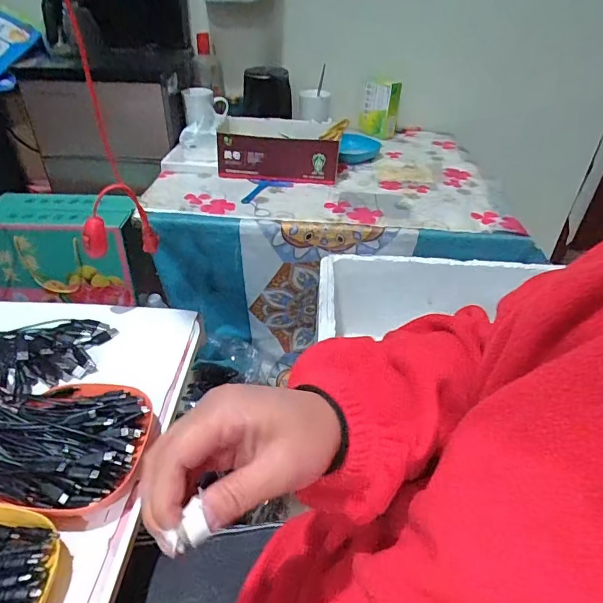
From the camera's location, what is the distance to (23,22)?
3.268 feet

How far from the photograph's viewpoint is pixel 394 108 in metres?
1.158

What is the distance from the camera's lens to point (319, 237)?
80.0cm

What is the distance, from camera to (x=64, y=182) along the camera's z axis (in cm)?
102.7

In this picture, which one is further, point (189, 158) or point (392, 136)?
point (392, 136)

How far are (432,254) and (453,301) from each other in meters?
0.096

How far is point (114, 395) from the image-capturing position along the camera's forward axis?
1.502ft

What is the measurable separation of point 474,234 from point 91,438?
683 mm

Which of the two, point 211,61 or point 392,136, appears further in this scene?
point 392,136

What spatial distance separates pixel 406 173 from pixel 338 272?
1.085 feet

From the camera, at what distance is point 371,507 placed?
0.287m

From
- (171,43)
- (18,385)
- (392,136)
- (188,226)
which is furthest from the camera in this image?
(392,136)

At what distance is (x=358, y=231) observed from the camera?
79.3 centimetres

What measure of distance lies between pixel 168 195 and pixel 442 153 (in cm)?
69.2

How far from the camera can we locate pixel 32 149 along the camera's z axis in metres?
0.998

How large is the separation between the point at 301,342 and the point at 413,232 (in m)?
0.374

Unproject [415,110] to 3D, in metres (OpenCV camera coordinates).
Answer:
(0.302, -0.505, 1.174)

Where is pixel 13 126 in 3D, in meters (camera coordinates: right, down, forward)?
(-0.645, -0.394, 0.963)

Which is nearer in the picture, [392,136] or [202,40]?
[202,40]

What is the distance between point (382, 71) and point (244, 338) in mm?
721

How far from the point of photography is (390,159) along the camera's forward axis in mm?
1055

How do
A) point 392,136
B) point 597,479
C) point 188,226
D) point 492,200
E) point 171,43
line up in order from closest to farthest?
point 597,479
point 188,226
point 492,200
point 171,43
point 392,136

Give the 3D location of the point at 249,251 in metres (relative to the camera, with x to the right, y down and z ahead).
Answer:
(-0.099, -0.094, 0.828)
